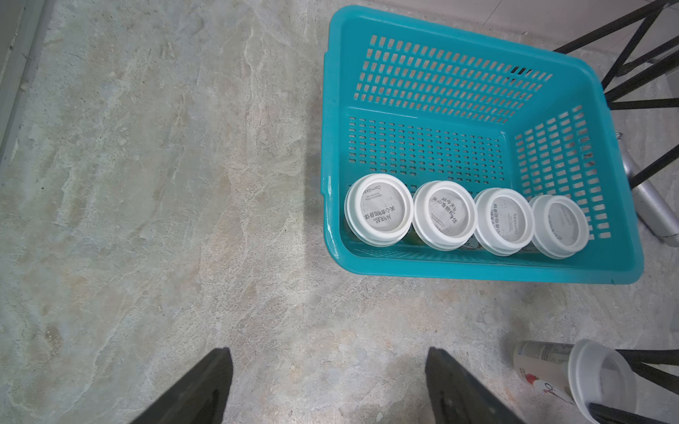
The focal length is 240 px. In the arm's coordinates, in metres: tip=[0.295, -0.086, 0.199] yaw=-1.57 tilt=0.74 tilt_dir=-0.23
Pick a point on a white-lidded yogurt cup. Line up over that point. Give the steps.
White-lidded yogurt cup: at (378, 200)
Spot straight below the gripper: (297, 310)
Offset right in the picture ≈ 0.074 m
Offset up in the picture ≈ 0.105 m
Picture right, in the arm's axes = (cos(yaw), sin(yaw)) = (cos(-1.57), sin(-1.57)) = (0.001, -1.000)
Picture up, in the arm's axes = (-sin(yaw), cos(yaw)) = (1.000, 0.001)
Move = offset right × picture right + offset up × picture up = 0.074 × (0.001, -1.000) + 0.105 × (1.000, 0.001) = (0.105, -0.074) m
New position = tip + move = (0.295, -0.086) + (0.105, -0.074) = (0.400, -0.160) m
Distance to move = √(0.105² + (-0.074)²) = 0.128 m
Lined up to begin with (within 0.02 m)? 0.128 ≥ 0.02, so no
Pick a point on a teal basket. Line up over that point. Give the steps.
Teal basket: at (477, 111)
Spot straight below the gripper: (297, 310)
Offset right in the picture ≈ 0.252 m
Offset up in the picture ≈ 0.258 m
Picture right, in the arm's axes = (cos(yaw), sin(yaw)) = (cos(-1.57), sin(-1.57)) = (0.001, -1.000)
Picture up, in the arm's axes = (-sin(yaw), cos(yaw)) = (1.000, 0.001)
Move = offset right × picture right + offset up × picture up = 0.252 × (0.001, -1.000) + 0.258 × (1.000, 0.001) = (0.258, -0.252) m
New position = tip + move = (0.295, -0.086) + (0.258, -0.252) = (0.553, -0.338) m
Distance to move = √(0.258² + (-0.252)²) = 0.361 m
Lined up to begin with (within 0.02 m)? 0.361 ≥ 0.02, so no
